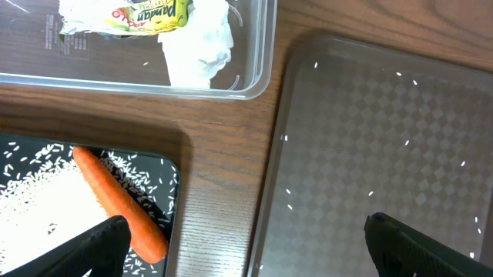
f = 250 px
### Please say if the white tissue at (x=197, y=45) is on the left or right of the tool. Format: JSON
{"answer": "left"}

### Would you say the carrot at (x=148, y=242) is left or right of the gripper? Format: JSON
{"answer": "left"}

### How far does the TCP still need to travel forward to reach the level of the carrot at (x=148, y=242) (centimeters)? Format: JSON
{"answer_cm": 10.4}

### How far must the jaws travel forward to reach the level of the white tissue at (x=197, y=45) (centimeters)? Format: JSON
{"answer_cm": 19.1}

